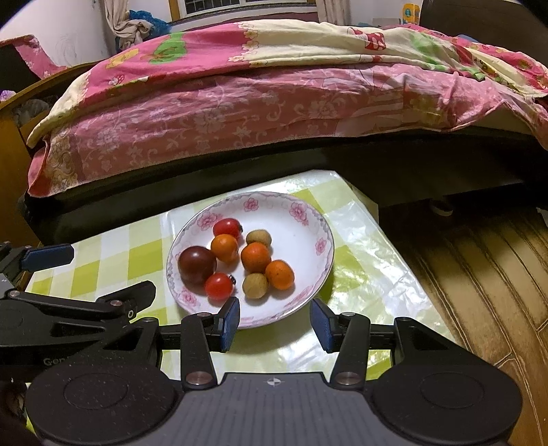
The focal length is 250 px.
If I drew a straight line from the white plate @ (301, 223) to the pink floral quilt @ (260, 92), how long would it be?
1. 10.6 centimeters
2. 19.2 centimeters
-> 2
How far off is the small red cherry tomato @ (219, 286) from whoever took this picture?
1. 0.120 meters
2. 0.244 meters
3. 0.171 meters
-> 2
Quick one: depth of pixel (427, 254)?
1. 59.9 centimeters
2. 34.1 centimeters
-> 1
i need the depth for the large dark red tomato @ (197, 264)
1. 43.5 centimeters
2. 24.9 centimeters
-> 2
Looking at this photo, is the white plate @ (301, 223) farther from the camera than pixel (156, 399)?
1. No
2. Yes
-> 2
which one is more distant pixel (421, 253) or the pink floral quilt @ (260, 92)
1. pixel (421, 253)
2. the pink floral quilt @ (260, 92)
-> 1
